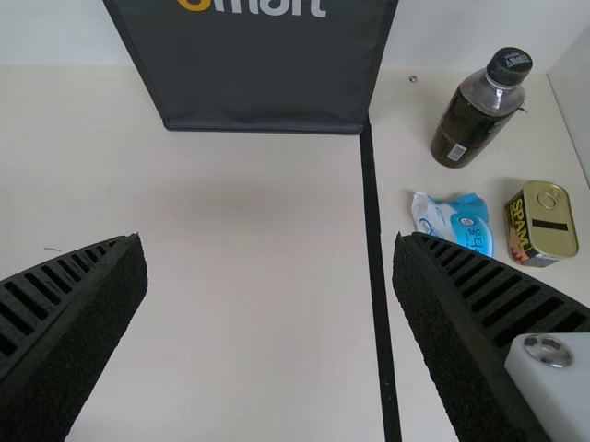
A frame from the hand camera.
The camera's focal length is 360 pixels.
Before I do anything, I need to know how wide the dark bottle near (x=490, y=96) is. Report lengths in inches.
2.7 inches

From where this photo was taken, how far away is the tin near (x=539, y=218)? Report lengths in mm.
431 millimeters

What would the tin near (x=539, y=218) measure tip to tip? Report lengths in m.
0.105 meters

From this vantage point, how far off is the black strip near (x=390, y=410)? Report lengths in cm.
38.5 centimeters

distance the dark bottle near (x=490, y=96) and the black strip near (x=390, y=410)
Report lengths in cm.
36.2 centimeters

